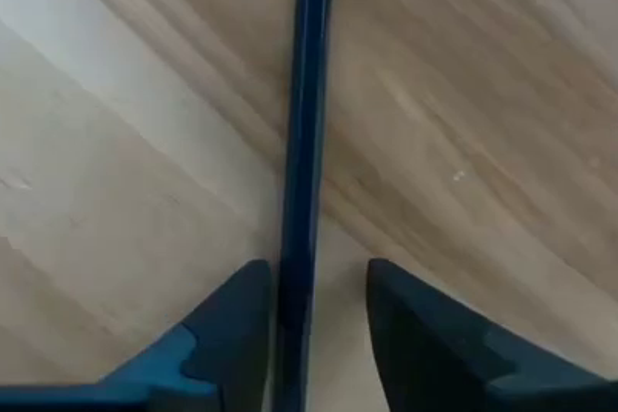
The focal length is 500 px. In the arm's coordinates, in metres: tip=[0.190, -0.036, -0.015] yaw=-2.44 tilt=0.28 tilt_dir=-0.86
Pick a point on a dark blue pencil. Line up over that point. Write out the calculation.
Dark blue pencil: at (302, 100)
Where the gripper would land: (322, 276)
Error right in the image ≈ -0.005 m
Error up in the image ≈ 0.039 m
Image right, in the arm's axes = (cos(yaw), sin(yaw)) = (cos(-2.44), sin(-2.44)) = (-0.764, -0.645)
Image up, in the arm's axes = (-sin(yaw), cos(yaw)) = (0.645, -0.764)
Move = error right × image right + error up × image up = -0.005 × (-0.764, -0.645) + 0.039 × (0.645, -0.764) = (0.029, -0.027) m
Goal = tip + move = (0.190, -0.036) + (0.029, -0.027) = (0.219, -0.063) m
Length of the move = √(0.029² + (-0.027)²) = 0.040 m
Lined up to begin with (within 0.02 m)? 0.040 ≥ 0.02, so no
